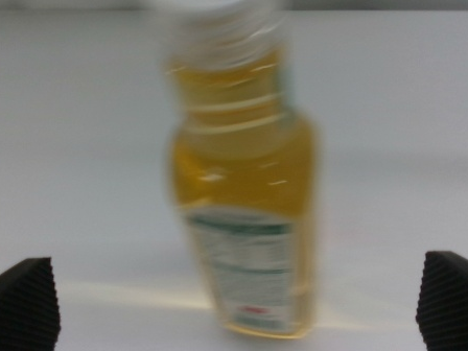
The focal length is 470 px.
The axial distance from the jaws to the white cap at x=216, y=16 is 3 cm.
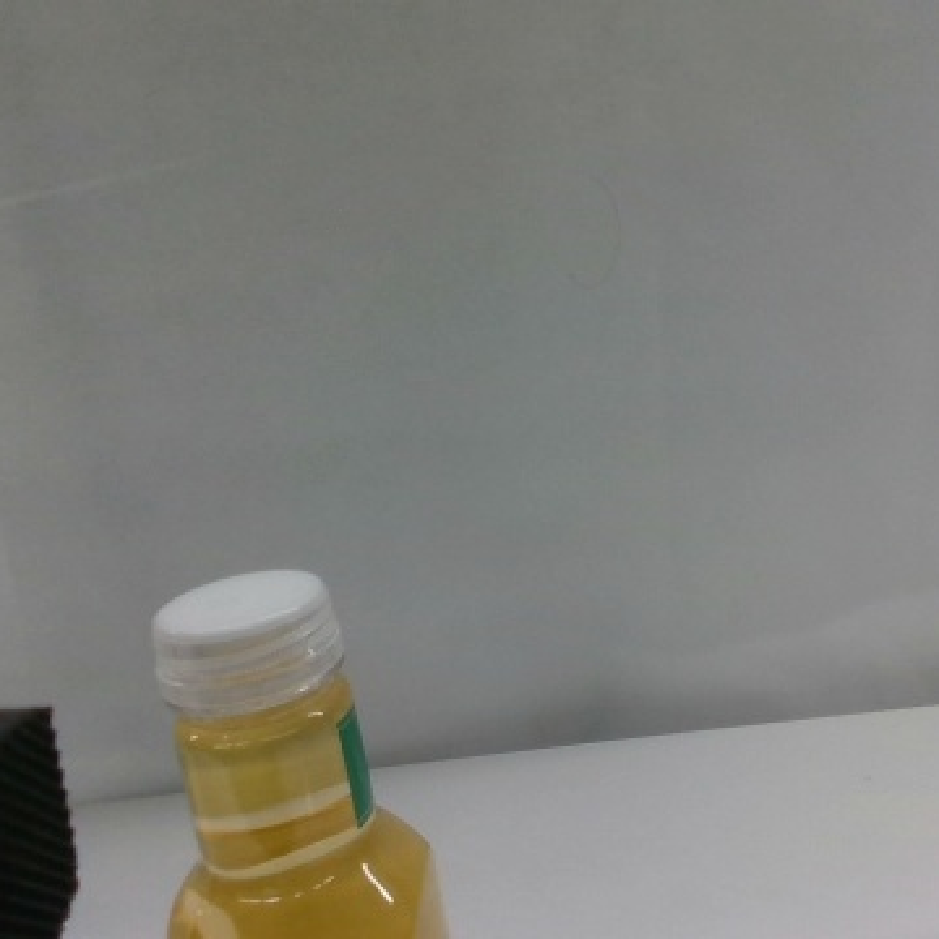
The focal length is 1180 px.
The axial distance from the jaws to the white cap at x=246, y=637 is 11 cm.
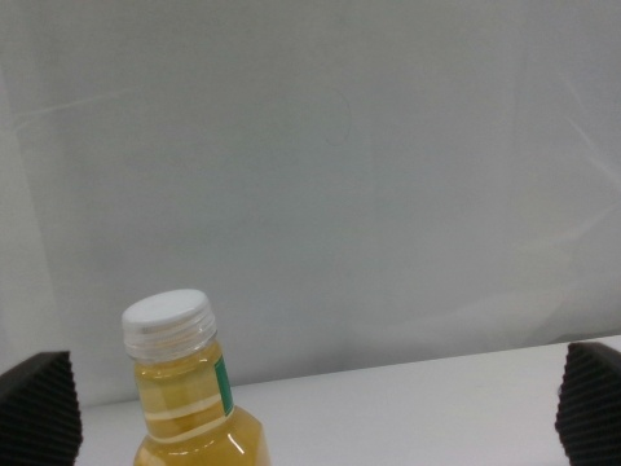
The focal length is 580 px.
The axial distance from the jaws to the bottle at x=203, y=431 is 10 cm.
